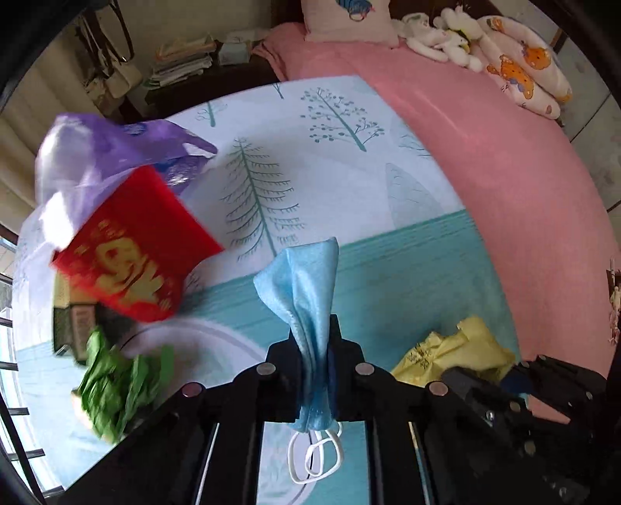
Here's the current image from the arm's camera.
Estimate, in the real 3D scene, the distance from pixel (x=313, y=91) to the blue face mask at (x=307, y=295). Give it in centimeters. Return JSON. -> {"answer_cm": 27.3}
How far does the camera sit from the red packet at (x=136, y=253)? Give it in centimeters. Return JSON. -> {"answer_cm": 12.2}
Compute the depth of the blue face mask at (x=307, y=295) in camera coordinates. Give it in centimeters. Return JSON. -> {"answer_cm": 9.9}
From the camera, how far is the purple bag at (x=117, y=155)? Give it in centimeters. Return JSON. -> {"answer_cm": 9.3}
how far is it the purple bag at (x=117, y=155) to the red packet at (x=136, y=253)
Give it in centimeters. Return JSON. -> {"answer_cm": 6.2}
